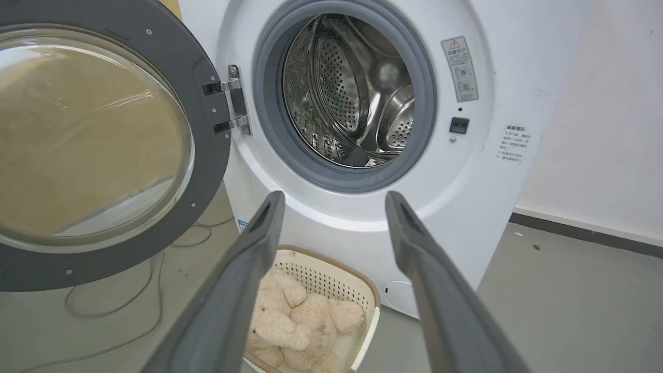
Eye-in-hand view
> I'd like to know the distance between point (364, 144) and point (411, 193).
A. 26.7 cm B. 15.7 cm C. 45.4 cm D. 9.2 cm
C.
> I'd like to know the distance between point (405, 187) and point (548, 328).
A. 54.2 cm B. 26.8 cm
A.
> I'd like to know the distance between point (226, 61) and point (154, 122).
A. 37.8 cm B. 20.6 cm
B.
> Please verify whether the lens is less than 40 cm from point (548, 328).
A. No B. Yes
A.
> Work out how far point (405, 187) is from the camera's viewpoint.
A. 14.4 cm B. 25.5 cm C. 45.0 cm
C.
